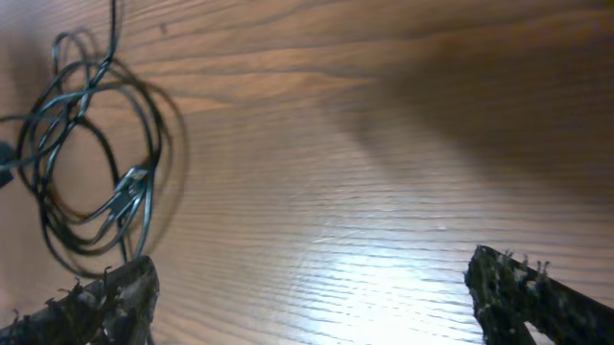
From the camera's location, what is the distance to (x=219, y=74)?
22.2 cm

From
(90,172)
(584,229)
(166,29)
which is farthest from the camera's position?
(90,172)

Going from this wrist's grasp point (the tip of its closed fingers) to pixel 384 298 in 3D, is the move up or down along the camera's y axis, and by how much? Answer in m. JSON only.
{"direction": "down", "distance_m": 0.037}

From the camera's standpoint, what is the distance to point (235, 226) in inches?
8.61

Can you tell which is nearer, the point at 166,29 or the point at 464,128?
the point at 464,128

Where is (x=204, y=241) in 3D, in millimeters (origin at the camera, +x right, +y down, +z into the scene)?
(-74, 53, 232)

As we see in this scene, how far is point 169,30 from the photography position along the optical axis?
243 mm

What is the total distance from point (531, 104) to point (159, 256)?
0.269 m

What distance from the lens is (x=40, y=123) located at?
0.329 m

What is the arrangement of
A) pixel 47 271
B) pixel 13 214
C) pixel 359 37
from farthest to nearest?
pixel 13 214
pixel 47 271
pixel 359 37

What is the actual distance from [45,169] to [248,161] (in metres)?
0.263

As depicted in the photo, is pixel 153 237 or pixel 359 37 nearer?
pixel 359 37

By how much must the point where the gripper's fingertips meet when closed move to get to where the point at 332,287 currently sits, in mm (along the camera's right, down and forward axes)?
(17, 35, 93)

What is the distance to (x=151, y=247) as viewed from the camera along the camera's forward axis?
10.15 inches

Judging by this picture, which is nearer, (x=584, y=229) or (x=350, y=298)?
(x=584, y=229)

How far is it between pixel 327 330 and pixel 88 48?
320 mm

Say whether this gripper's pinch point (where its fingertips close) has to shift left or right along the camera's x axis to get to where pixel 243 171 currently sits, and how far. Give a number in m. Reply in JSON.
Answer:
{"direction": "left", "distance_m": 0.042}

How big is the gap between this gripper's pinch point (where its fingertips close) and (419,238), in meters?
0.094

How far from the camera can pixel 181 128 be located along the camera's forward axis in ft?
0.785

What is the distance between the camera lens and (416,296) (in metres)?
0.167

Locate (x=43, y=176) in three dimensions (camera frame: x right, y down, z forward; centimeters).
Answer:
(-27.8, 0.6, 32.9)

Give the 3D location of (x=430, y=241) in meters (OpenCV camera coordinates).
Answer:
(0.066, 0.037, 0.163)

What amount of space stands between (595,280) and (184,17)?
0.291 meters

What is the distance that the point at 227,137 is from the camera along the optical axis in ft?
0.722

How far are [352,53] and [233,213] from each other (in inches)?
5.16

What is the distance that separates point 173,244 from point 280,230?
10.1cm

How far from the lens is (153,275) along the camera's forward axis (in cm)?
9.5
